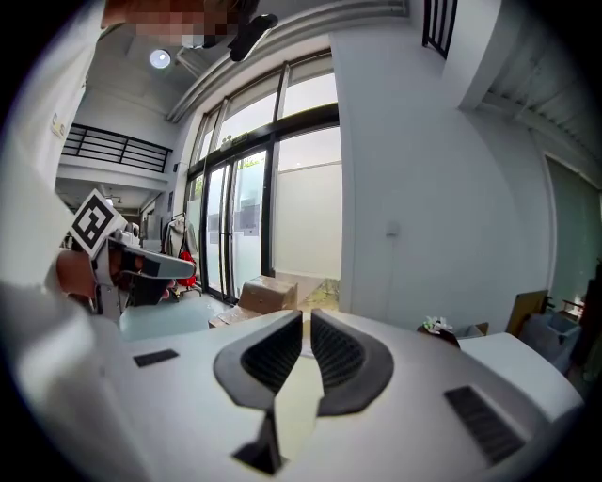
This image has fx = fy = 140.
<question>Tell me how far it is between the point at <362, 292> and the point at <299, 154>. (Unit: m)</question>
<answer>1.65m</answer>
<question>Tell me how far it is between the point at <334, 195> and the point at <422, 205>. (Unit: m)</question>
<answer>0.83m</answer>
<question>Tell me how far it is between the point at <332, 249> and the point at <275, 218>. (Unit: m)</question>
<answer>0.80m</answer>
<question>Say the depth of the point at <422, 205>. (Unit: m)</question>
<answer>0.84m</answer>
